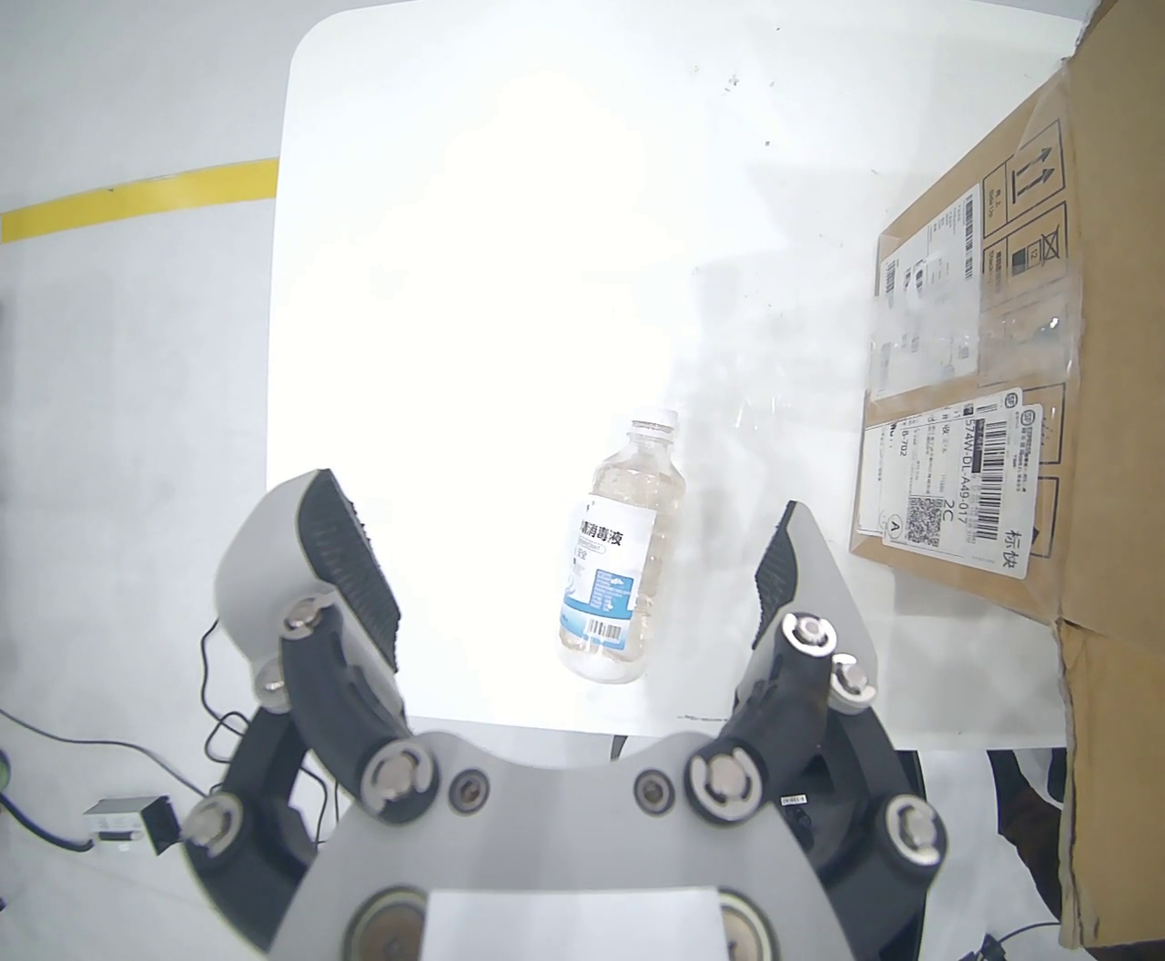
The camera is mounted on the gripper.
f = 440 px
What would you say the width of the label located at (608, 559) is? I need it in m. No need to be exact. Just the number. Answer: 0.05
What is the Euclidean distance between the barcode located at (997, 431) and the label located at (608, 559)? I need it in m. No need to be exact. Just the number. Answer: 0.20
How wide is the bottle, so I know how far to open the claw? I need it in m. No need to be exact. Just the number. Answer: 0.06
What's your best estimate of how long the label located at (608, 559) is? I need it in m. No need to be exact. Just the number. Answer: 0.09
